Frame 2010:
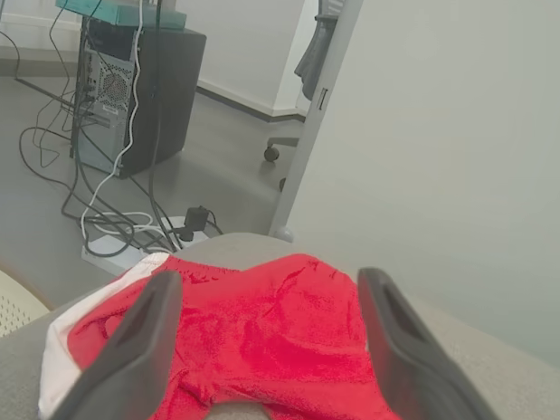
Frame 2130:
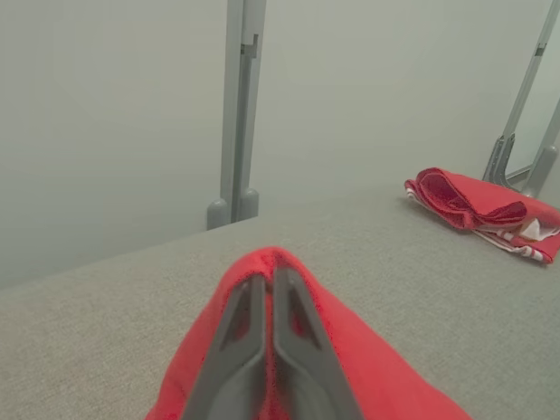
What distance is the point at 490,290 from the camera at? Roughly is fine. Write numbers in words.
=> Thirty-seven centimetres.
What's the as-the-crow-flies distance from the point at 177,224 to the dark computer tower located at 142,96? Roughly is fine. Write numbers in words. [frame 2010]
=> Forty-three centimetres.
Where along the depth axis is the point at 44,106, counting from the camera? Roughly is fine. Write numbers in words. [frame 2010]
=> One hundred ninety-two centimetres.
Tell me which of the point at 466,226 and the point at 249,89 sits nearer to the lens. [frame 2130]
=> The point at 466,226.
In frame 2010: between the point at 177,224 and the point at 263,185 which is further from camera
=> The point at 263,185.
